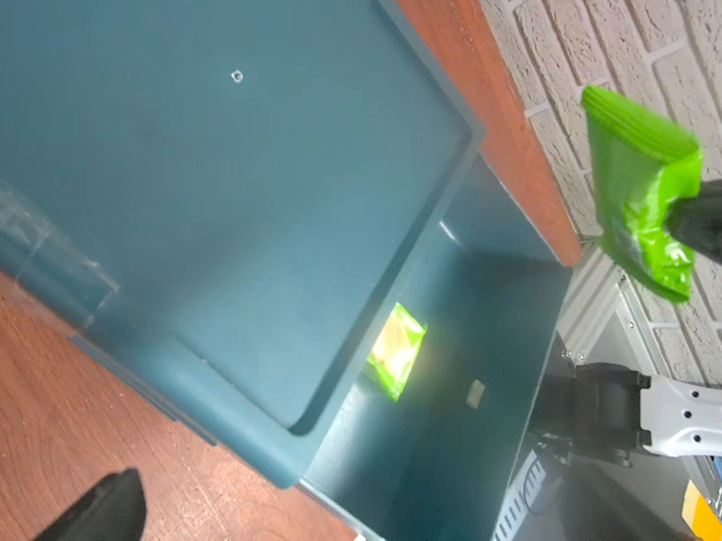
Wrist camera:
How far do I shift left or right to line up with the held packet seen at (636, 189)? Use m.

right by 0.097 m

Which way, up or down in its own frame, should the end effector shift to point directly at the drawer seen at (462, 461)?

down

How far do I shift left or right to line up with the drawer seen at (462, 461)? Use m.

right by 0.057 m

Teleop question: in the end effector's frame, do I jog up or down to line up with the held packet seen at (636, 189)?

up

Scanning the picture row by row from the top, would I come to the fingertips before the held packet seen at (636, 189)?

no

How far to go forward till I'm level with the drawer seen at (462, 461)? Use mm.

101 mm

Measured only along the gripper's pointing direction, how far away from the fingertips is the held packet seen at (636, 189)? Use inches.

3.2 in

